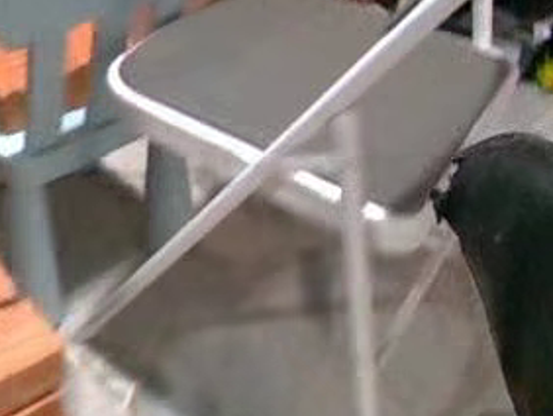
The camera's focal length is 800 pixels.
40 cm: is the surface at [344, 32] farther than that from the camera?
yes
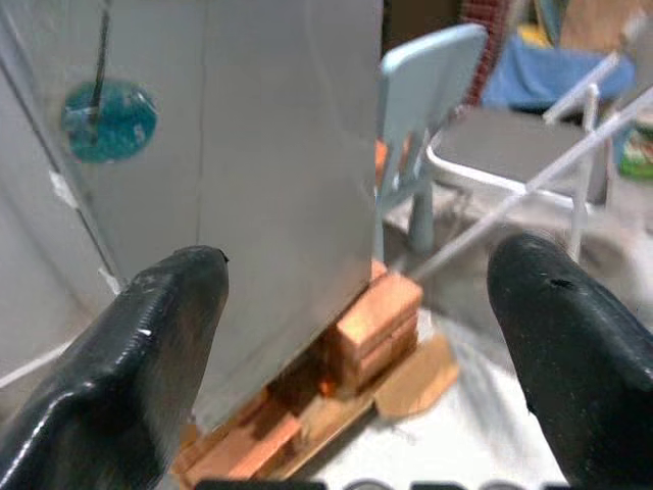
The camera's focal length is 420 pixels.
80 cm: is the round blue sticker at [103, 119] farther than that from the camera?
no
